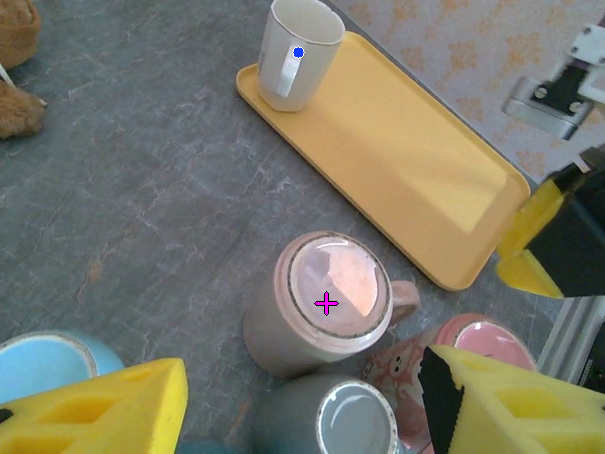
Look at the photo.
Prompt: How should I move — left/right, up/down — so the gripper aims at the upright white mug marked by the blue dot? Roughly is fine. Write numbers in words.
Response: Zero inches to the left, three inches up

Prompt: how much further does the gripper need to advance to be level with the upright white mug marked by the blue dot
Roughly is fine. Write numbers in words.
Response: Fourteen inches

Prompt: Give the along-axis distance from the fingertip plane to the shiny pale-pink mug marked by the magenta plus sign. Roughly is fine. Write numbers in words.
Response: Five inches

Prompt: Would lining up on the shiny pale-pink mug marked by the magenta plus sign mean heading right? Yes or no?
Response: Yes

